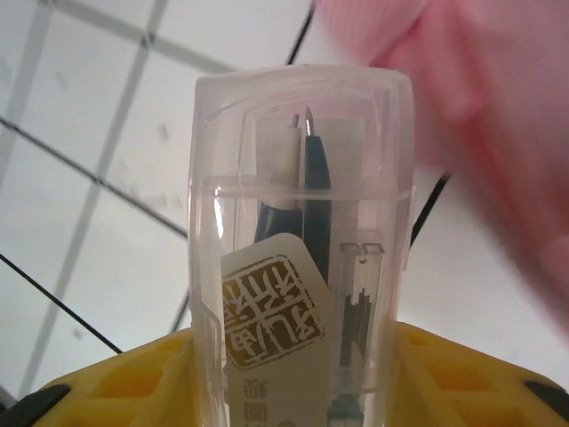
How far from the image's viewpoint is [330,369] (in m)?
0.08

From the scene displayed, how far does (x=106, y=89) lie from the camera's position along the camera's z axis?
23.8 centimetres

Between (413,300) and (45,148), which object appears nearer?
(413,300)

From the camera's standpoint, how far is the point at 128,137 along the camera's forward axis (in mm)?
234

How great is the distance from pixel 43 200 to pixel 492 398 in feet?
0.99

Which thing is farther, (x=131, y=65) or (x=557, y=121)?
(x=131, y=65)

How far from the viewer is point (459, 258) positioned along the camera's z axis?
16.8 centimetres

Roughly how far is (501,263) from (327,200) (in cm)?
12.5

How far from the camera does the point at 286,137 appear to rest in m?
0.08

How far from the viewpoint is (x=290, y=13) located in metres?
0.19

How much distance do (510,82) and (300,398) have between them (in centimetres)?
16.3

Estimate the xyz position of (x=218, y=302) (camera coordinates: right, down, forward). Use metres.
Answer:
(-0.015, 0.019, 0.079)

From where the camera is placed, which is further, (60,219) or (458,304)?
(60,219)

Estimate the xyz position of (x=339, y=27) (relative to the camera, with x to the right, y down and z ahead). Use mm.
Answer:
(29, -100, 184)

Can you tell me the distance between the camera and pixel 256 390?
0.08m

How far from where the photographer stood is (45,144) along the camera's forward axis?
26.0 centimetres

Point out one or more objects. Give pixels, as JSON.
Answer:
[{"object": "clear plastic case", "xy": [302, 221]}]

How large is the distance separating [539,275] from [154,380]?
0.548 feet
